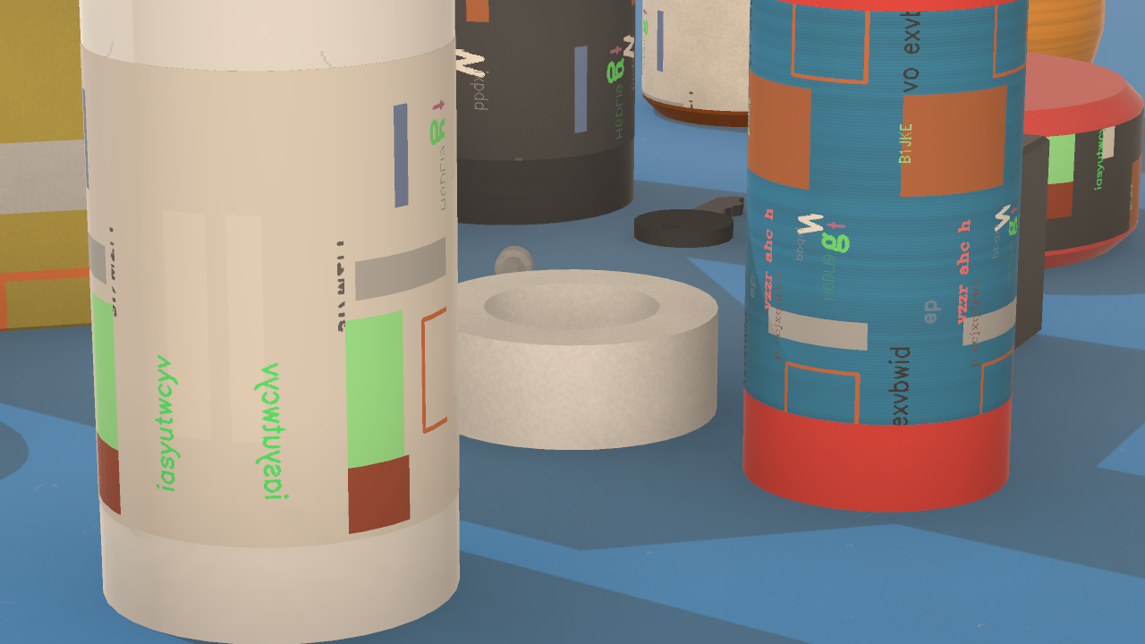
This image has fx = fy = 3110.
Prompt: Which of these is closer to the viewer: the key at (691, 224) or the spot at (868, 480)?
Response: Pretty sure it's the spot at (868, 480).

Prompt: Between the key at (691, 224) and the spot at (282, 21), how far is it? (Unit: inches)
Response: Roughly 10.6 in.

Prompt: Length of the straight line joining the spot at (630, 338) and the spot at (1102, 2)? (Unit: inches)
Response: Approximately 11.4 in.

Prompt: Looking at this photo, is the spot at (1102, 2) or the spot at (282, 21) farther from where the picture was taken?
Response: The spot at (1102, 2), by depth.

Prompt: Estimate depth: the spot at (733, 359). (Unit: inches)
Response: Its depth is about 23.6 in.

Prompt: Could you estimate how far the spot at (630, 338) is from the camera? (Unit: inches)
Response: Estimated at 21.4 in.

